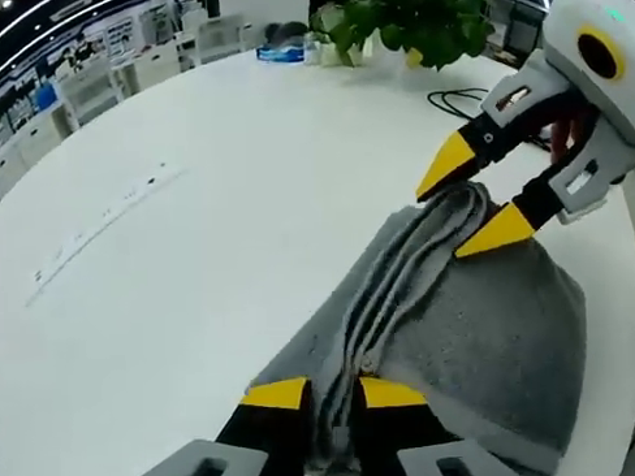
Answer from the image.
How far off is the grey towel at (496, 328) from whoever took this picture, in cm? Approx. 12.7 centimetres.
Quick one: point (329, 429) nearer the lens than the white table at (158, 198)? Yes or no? Yes.
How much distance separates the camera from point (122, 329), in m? Approx. 0.172 metres.
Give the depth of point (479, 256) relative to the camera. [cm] Approx. 15.0 centimetres.
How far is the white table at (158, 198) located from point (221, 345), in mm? Approx. 194 millimetres.
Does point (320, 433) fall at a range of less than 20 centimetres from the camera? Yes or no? Yes.
